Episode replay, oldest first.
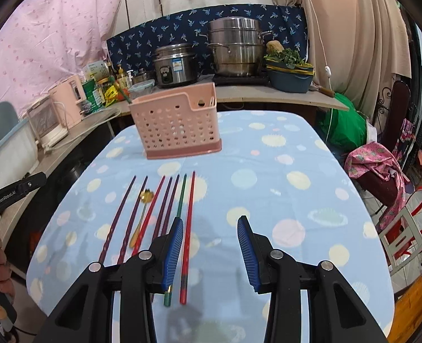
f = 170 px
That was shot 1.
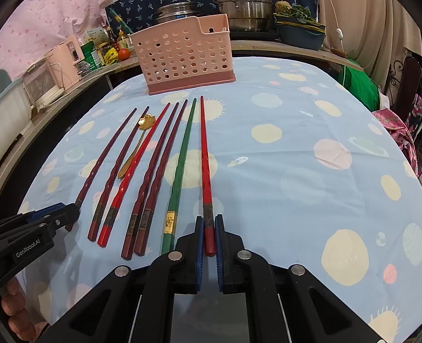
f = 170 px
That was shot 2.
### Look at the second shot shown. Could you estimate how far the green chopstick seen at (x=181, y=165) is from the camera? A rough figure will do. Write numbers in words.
Seventeen centimetres.

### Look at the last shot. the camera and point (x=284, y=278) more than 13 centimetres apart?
Nope.

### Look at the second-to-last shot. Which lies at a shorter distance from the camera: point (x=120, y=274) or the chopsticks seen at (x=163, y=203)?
Point (x=120, y=274).

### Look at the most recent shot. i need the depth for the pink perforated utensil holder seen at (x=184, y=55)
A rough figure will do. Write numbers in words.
Twenty-seven centimetres.

